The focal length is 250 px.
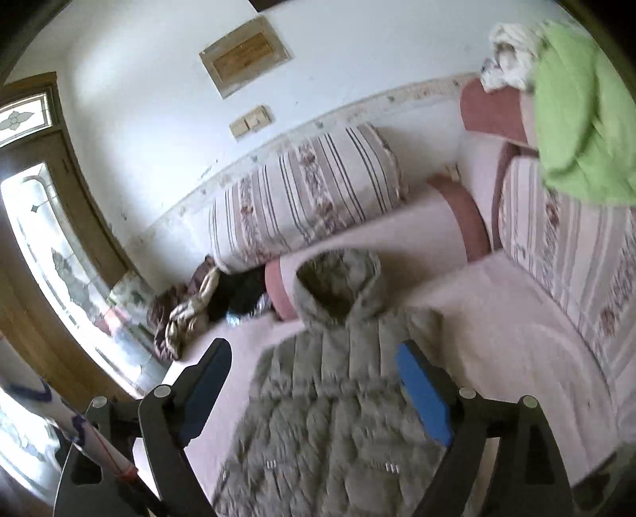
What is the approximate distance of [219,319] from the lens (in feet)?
3.482

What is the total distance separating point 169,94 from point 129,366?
1415 mm

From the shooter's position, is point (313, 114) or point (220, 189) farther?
point (220, 189)

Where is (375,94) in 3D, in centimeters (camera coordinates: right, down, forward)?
(23.4, -69.0, 73.6)

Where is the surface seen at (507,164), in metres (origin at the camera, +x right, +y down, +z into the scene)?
(0.579, -0.330, 0.510)

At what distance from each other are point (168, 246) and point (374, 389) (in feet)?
4.108

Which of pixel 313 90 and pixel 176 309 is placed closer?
pixel 313 90

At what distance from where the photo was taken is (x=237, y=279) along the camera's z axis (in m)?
1.039

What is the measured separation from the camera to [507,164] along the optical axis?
508 mm

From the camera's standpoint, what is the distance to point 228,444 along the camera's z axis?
19.82 inches

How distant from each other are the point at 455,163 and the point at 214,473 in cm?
133.7

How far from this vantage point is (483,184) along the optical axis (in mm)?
636

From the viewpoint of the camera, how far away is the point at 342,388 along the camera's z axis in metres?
0.488

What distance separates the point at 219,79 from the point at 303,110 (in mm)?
415

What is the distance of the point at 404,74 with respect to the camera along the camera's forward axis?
67.2cm

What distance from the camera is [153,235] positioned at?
1162mm

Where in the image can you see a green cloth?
[576, 111]

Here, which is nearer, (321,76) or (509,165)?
(509,165)
